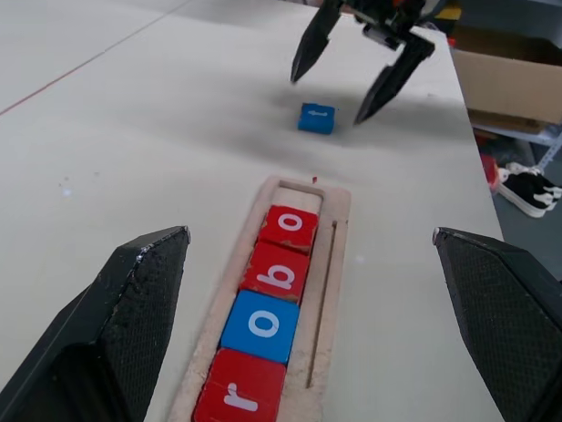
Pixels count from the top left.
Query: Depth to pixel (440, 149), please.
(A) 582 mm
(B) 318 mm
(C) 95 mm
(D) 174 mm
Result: B
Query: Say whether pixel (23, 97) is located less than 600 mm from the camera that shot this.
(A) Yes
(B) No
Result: A
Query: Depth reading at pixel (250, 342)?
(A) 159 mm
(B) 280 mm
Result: A
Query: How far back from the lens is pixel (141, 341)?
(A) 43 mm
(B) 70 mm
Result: B
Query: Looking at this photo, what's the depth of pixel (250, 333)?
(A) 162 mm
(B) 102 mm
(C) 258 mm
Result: A
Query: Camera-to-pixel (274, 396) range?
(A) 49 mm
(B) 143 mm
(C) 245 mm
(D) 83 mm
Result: B
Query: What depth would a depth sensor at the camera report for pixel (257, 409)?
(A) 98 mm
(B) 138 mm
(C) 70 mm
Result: B
